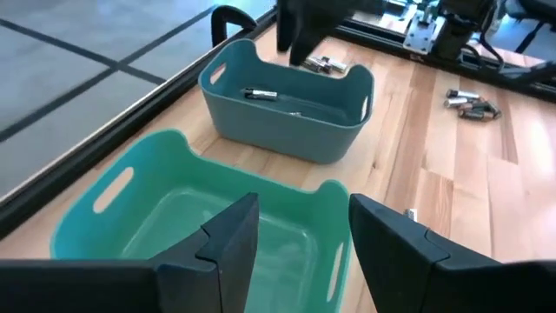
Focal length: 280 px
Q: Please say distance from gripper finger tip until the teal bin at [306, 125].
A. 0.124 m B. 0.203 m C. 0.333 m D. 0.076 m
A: B
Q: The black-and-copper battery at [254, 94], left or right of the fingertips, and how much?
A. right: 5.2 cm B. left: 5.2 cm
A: B
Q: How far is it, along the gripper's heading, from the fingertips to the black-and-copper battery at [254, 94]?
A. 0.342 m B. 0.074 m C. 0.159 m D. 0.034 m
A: A
